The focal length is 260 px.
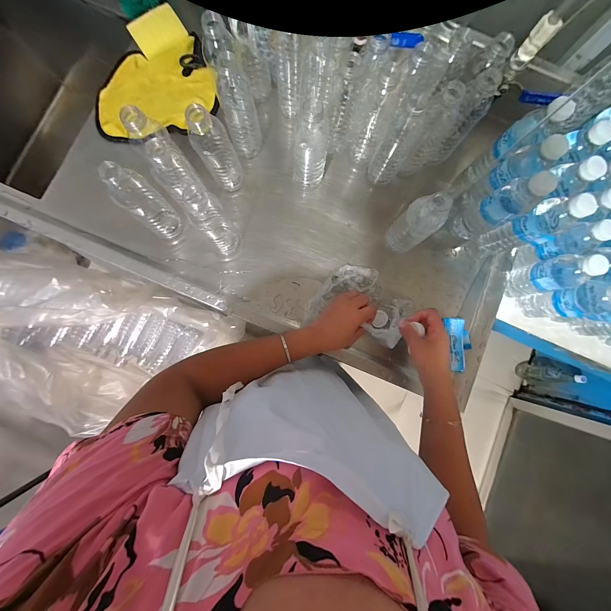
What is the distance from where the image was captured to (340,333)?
414 millimetres

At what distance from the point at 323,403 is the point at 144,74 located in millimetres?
716

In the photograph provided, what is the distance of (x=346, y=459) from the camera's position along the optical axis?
0.219 metres

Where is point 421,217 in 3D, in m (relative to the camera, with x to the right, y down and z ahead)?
(0.173, -0.131, 0.387)

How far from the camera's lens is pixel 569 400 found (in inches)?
44.04

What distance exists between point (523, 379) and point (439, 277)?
1.276 m

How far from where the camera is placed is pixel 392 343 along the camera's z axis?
0.484 m

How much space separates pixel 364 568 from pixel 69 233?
0.669m

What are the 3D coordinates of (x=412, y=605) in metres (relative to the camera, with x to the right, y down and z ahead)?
(0.066, 0.185, 0.160)

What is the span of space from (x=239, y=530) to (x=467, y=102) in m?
0.591

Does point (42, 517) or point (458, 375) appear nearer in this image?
point (42, 517)

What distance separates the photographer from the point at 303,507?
18.3 cm

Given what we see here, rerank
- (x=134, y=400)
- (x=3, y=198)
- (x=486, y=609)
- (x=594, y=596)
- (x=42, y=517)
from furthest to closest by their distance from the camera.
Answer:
(x=594, y=596) > (x=3, y=198) > (x=134, y=400) > (x=486, y=609) > (x=42, y=517)

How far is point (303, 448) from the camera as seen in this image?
20.2 cm

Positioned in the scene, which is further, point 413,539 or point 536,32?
point 536,32

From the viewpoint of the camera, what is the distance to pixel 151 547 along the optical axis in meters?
0.146

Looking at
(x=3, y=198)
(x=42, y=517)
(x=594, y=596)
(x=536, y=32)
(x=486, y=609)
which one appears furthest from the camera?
(x=594, y=596)

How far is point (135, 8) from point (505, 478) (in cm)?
255.8

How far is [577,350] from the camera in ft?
1.804

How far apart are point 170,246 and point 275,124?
35.9cm

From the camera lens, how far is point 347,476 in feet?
0.659

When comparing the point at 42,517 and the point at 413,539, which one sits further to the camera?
the point at 413,539

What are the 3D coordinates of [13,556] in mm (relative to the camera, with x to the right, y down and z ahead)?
(-153, 132, 136)
